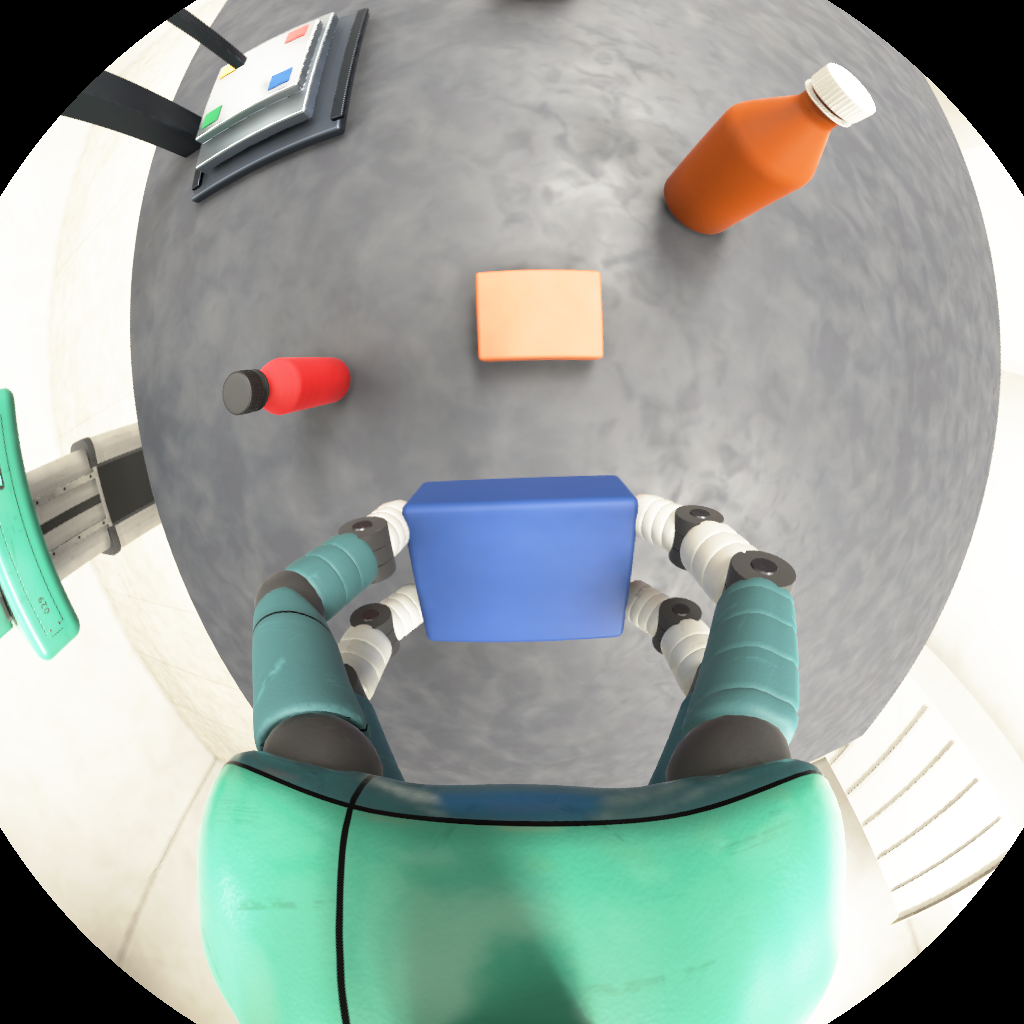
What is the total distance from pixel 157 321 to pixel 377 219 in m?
0.278

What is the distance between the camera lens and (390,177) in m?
0.183

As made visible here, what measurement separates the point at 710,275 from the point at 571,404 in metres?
0.157

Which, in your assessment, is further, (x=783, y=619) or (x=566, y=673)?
(x=566, y=673)

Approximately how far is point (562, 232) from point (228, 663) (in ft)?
2.116

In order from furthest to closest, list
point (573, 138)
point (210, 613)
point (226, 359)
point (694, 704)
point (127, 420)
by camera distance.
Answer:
point (127, 420), point (210, 613), point (226, 359), point (573, 138), point (694, 704)

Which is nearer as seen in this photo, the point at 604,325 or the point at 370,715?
the point at 370,715

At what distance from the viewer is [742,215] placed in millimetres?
146

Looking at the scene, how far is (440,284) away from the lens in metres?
0.220

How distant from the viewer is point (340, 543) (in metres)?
0.093

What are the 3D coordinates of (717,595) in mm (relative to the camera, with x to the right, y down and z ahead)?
(51, 21, 79)

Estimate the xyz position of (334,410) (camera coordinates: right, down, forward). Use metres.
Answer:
(-0.140, -0.080, 0.256)

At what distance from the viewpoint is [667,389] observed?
244mm

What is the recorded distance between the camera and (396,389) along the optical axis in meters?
0.250

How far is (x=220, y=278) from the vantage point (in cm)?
20.6

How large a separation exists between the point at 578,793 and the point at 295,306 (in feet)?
1.079

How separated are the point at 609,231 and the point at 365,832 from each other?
305 mm

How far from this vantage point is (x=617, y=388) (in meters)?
0.246

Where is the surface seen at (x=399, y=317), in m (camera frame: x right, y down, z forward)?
(-0.082, -0.142, 0.229)

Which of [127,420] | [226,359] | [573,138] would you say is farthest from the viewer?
[127,420]

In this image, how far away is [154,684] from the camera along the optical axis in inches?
69.92

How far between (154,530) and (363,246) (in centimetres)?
202.4

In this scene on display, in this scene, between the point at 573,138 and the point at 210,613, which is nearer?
the point at 573,138
